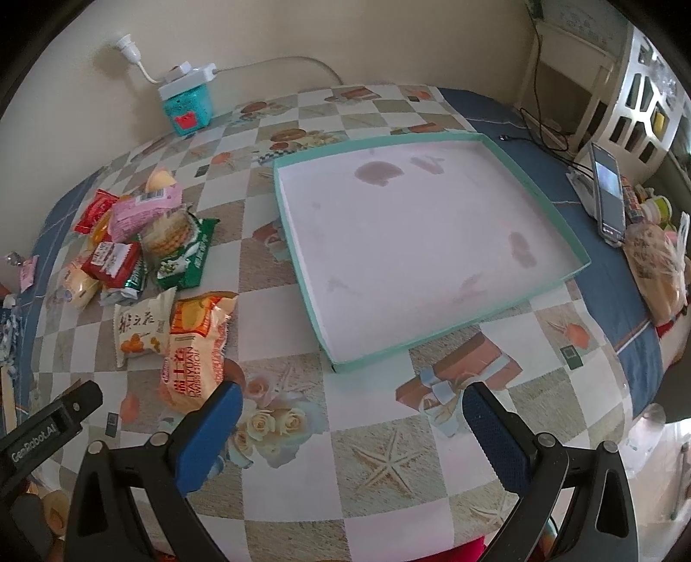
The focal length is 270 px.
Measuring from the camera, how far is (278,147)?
12.15 inches

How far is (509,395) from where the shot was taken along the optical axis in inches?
6.53

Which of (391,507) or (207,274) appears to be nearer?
(391,507)

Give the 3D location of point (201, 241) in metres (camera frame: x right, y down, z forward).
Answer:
(-0.145, -0.062, 0.225)

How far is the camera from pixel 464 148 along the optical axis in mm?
299

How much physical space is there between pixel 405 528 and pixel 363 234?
240 millimetres

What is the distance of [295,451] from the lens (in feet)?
0.517

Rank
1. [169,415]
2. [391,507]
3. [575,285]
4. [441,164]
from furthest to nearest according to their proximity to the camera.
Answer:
1. [441,164]
2. [575,285]
3. [169,415]
4. [391,507]

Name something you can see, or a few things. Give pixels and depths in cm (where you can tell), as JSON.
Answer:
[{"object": "orange packet", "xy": [194, 350], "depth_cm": 15.4}, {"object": "teal tray", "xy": [302, 255]}, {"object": "white packet", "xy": [138, 330], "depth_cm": 18.1}]

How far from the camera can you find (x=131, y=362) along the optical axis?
188mm

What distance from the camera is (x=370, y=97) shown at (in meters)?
0.377

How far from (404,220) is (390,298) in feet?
0.280

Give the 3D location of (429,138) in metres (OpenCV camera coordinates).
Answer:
(0.100, -0.211, 0.279)

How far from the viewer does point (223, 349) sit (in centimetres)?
19.4

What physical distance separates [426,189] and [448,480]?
10.73 inches

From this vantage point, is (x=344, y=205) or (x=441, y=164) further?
(x=441, y=164)

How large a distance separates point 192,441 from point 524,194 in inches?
14.86

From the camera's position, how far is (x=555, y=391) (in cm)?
16.2
